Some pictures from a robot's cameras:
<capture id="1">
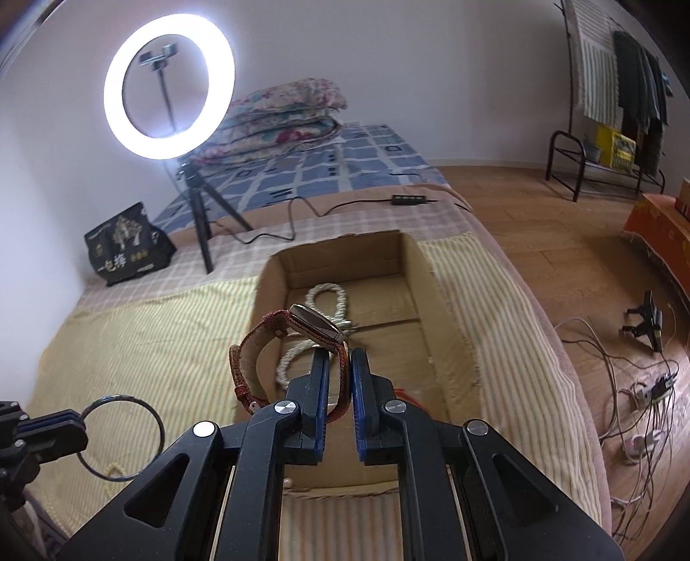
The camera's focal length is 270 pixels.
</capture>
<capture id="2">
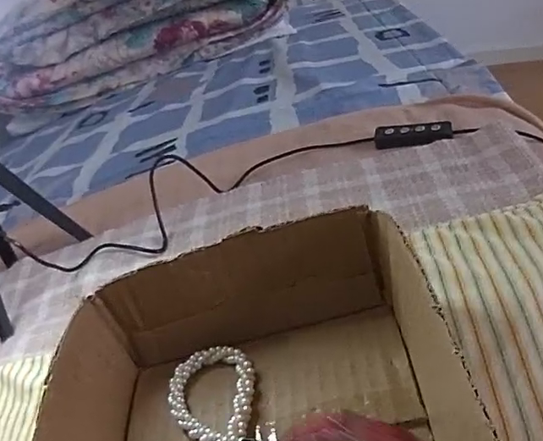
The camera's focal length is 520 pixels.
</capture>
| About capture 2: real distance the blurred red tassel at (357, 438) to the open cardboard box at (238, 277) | 4.2 inches |
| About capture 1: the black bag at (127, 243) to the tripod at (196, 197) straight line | 8.7 inches |
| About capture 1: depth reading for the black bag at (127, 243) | 17.3 inches |
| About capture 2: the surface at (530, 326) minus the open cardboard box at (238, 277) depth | -1.5 inches |
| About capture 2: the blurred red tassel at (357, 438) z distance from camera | 8.0 inches |
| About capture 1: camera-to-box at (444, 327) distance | 8.6 inches |
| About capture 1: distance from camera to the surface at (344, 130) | 49.9 inches |
